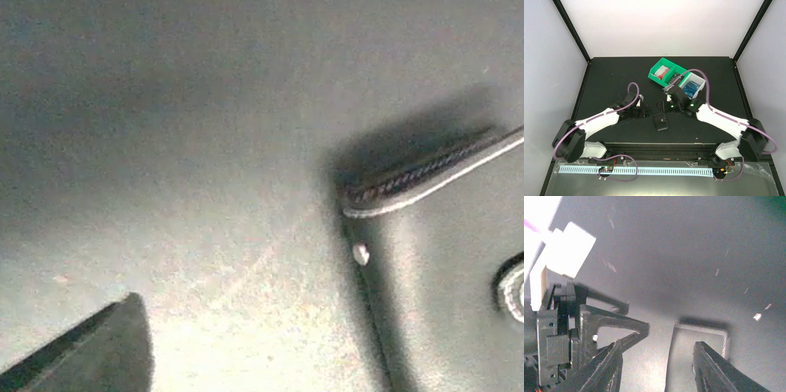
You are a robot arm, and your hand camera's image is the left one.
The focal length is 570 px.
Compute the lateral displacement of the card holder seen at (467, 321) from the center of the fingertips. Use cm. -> Right 3.8 cm
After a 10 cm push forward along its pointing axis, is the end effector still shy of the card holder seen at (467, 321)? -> No
